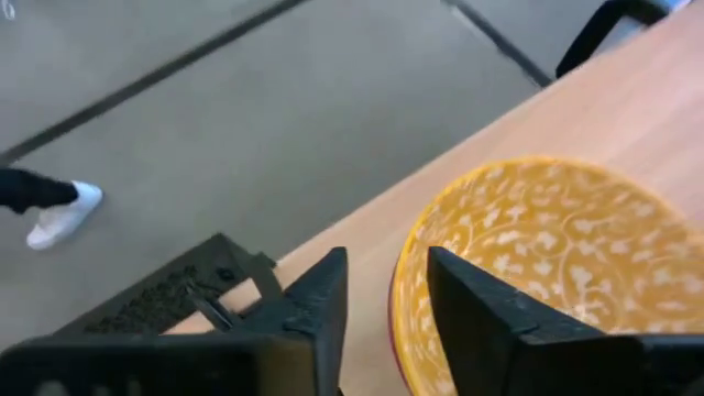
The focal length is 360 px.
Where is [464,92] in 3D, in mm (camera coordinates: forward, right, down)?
(1372, 424, -419)

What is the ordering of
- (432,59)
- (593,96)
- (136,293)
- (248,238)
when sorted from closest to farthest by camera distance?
(593,96) → (136,293) → (248,238) → (432,59)

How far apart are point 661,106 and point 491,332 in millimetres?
274

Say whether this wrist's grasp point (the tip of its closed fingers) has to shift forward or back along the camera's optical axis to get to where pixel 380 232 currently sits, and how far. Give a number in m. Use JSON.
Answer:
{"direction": "forward", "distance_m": 0.099}

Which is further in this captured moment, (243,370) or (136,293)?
(136,293)

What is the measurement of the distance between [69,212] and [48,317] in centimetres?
33.7

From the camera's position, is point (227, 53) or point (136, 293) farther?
point (227, 53)

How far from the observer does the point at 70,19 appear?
1637 millimetres

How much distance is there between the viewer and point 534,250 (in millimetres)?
171

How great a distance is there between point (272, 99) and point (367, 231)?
130.5 centimetres

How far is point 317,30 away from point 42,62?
1.212 metres

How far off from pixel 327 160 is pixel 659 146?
1.102 m

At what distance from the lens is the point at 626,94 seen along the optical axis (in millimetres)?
249

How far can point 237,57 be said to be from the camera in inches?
58.79

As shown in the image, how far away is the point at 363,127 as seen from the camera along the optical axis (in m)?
1.334

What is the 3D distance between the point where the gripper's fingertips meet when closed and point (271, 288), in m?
0.086

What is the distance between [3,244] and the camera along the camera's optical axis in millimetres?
1219

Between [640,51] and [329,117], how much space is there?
1.156m

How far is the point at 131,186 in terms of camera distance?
1281 mm

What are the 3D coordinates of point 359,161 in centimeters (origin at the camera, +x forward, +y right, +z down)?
(127.8, 1.4, -14.4)

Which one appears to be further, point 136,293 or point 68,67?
point 68,67

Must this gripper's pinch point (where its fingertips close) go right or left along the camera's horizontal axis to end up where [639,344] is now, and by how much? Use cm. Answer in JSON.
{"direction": "right", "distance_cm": 1.9}

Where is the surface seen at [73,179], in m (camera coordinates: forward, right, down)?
(1.302, -1.043, -0.079)

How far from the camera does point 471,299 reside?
0.242ft

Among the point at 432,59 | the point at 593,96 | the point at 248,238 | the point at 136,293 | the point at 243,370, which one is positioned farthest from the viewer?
the point at 432,59

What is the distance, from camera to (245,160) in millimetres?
1302

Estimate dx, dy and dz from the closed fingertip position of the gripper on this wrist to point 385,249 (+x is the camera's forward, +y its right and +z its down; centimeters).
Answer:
(9.5, 0.7, 0.8)
